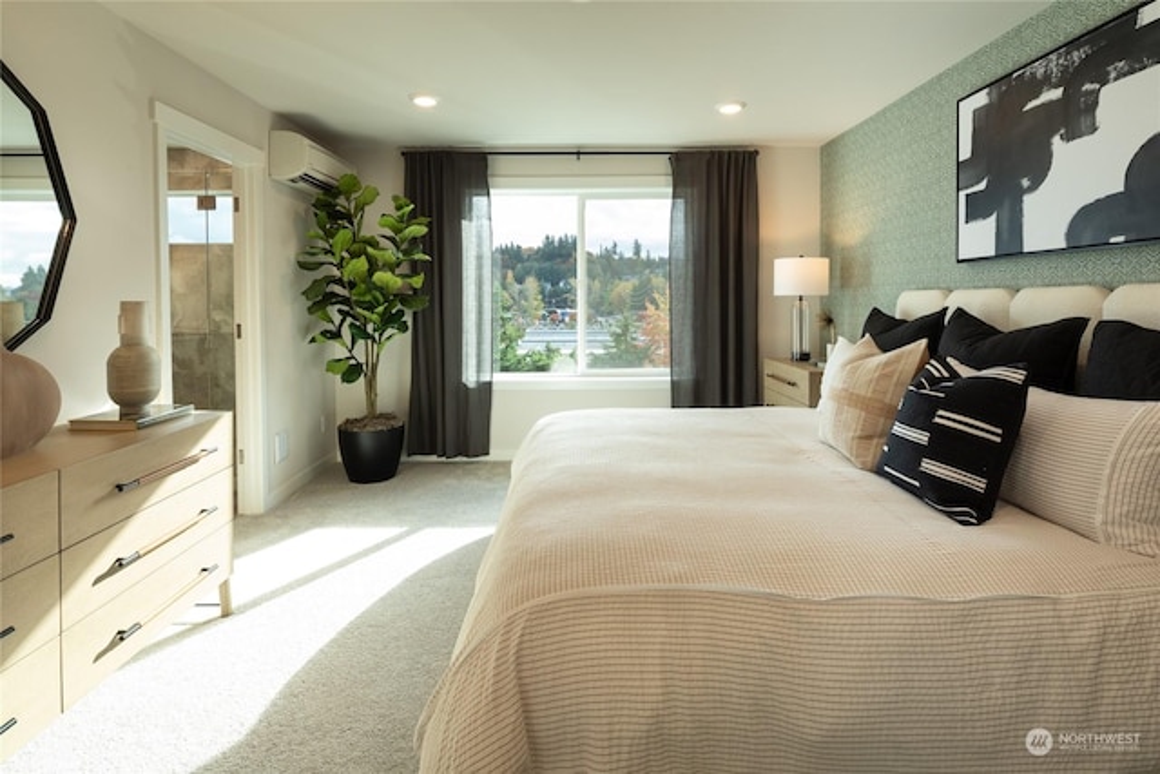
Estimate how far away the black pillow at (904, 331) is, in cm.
325.4
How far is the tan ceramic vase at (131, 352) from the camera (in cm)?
235.2
